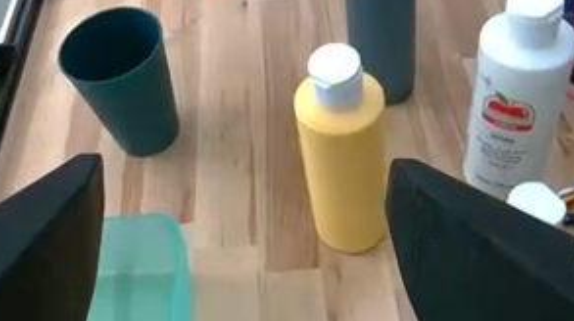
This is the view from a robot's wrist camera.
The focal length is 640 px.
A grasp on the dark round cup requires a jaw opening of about seventy millimetres.
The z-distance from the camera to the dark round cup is four hundred fifty millimetres.
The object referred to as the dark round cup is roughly one hundred twenty-two millimetres long.
